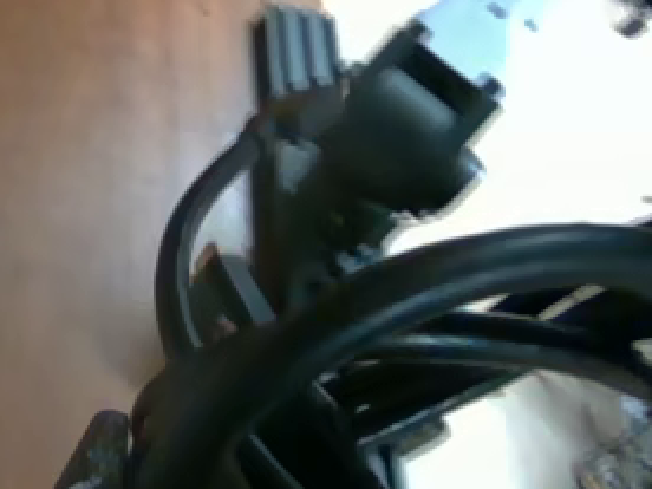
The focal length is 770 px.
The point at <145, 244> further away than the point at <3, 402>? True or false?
True.
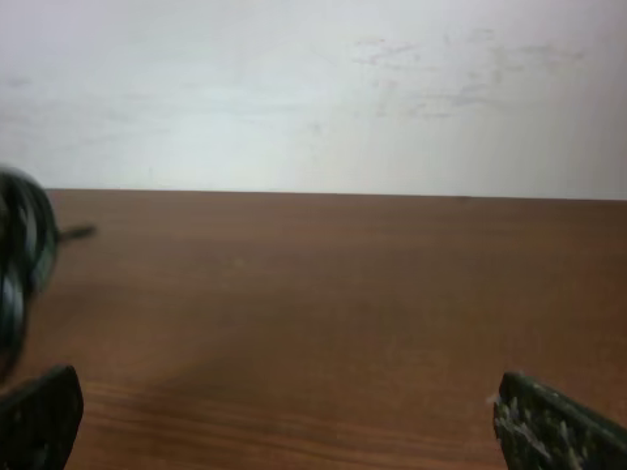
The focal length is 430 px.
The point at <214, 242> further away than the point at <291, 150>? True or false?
False.
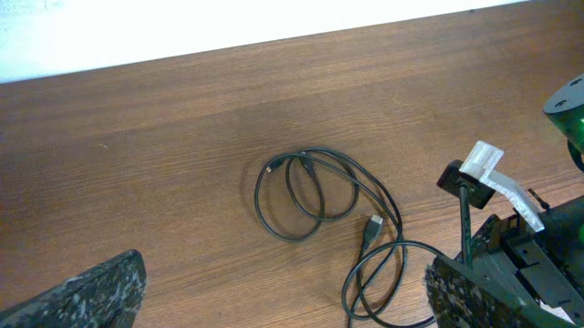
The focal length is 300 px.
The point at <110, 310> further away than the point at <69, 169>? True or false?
False.
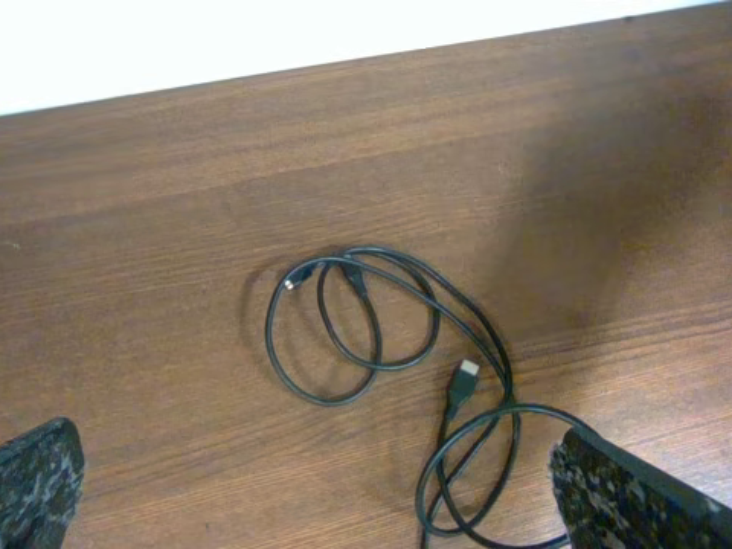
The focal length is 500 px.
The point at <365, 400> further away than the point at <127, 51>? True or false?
False.
